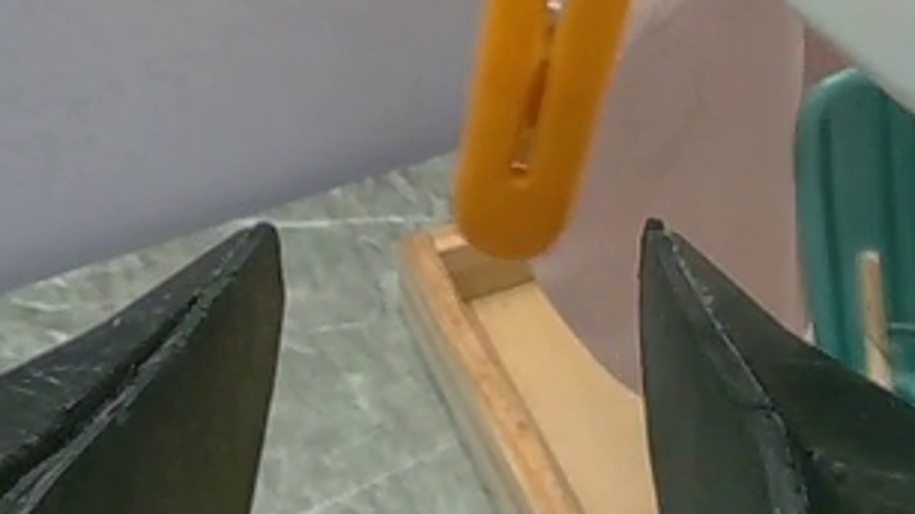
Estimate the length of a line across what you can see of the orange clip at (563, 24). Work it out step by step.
True size ≈ 1.5 cm
Edge pixels: (485, 11), (624, 35)
Size in the image = √((624 − 485)² + (35 − 11)²) = 141 px
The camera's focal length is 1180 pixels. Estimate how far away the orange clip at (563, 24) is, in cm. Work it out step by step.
Distance = focal length × true size ÷ size in the image = 1180 × 1.5 ÷ 141 = 12.6 cm
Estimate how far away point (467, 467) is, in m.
0.56
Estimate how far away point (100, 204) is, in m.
0.65
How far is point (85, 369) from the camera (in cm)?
9.8
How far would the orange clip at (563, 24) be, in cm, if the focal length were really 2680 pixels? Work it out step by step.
Distance = focal length × true size ÷ size in the image = 2680 × 1.5 ÷ 141 = 28.5 cm
